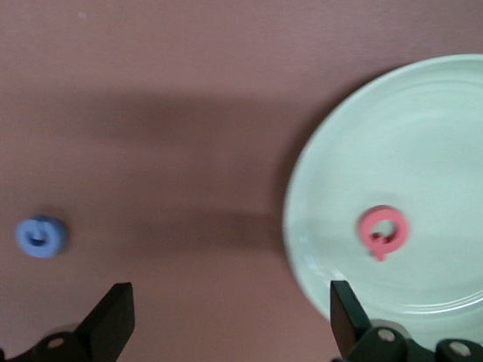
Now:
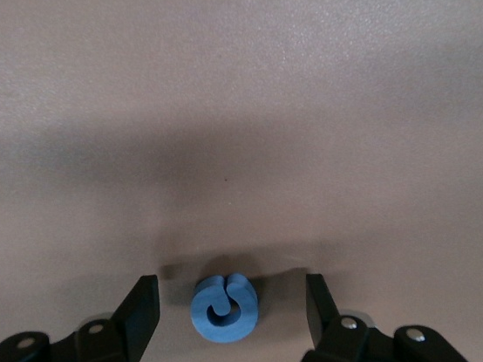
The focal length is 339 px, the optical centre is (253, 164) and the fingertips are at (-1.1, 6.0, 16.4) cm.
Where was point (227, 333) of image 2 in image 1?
[38, 251]
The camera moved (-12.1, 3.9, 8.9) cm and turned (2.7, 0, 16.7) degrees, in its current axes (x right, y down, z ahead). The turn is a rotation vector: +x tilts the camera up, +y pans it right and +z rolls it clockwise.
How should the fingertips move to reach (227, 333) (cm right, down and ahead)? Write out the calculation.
In image 1: (38, 251)
Lens distortion: small
Corrected for the turn = (38, 251) rotated by (-2.7, 0, -16.7) degrees = (71, 328)
Parallax in x = 71 − 227 = -156 px
Pixels from centre = 71 − 253 = -182 px
Depth = (focal length × move right − pixels from centre × move ahead) ÷ parallax = (339 × (-12.1) − (-182) × 8.9) ÷ (-156) = (-4101.9 − (-1619.8)) ÷ (-156) = -2482.1 ÷ (-156) = 15.9 cm
Right of the camera = (x − centre x) × depth ÷ focal length = (227 − 253) × 15.9 ÷ 339 = -1.2 cm
Down from the camera = (y − centre y) × depth ÷ focal length = (333 − 164) × 15.9 ÷ 339 = 7.9 cm
From the fingertips = (right, down, depth) − fingertips = (-1.2, 7.9, 15.9) − (-1.1, 6.0, 16.4) = (-0.1, 1.9, -0.5) cm
Between the fingers? no
